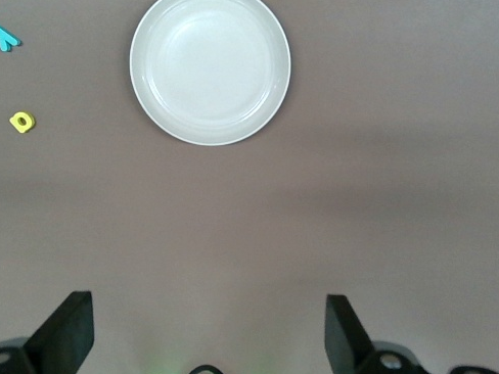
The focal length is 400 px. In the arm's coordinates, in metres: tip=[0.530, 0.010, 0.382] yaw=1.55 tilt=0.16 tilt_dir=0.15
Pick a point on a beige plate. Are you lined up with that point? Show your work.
Beige plate: at (210, 64)
Spot straight below the gripper: (219, 126)
Offset right in the image ~ -0.011 m
Offset up in the image ~ 0.080 m
Image right, in the arm's axes = (cos(yaw), sin(yaw)) = (cos(1.55), sin(1.55)) = (0.021, 1.000)
Image up, in the arm's axes = (-sin(yaw), cos(yaw)) = (-1.000, 0.021)
Move = offset right * image right + offset up * image up = -0.011 * (0.021, 1.000) + 0.080 * (-1.000, 0.021) = (-0.080, -0.009) m
New position = tip + move = (0.530, 0.010) + (-0.080, -0.009) = (0.450, 0.001) m
Length of the move = sqrt((-0.080)**2 + (-0.009)**2) = 0.081 m
Lined up (within 0.02 m)? 0.081 >= 0.02, so no
